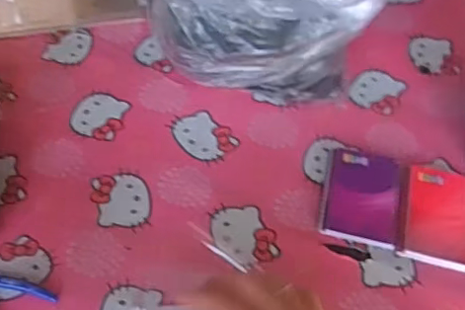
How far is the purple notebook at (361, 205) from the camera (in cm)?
68.2
